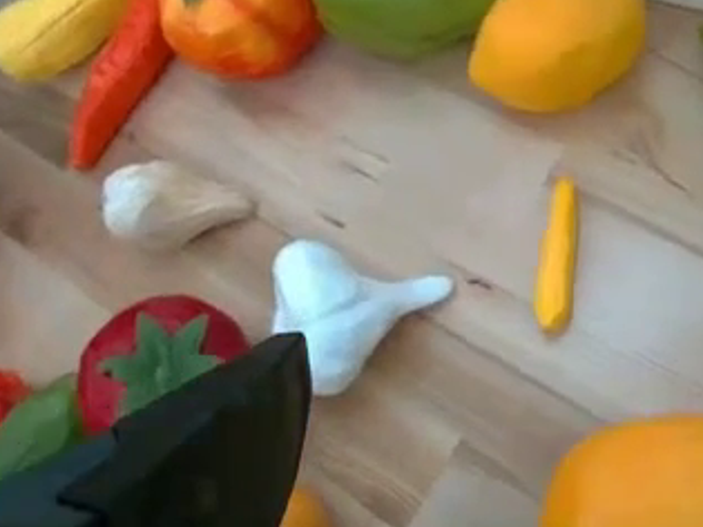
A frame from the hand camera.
Operator: Could you work out the distance between the orange fruit seen at column 661, row 503 and the point at column 161, row 85? Answer in mm.
Robot: 329
Operator: What is the distance between the point at column 670, row 52 and the point at column 677, row 467, measured point to point? Answer in mm.
Robot: 191
Operator: If you measured straight from the point at column 576, row 36 to the point at column 550, row 97 with a ruler, what would you get? Answer in mm.
Robot: 28
Operator: Estimate the depth separation of the point at column 670, row 52 relative to the point at column 677, row 467. Answer in mm.
Robot: 94
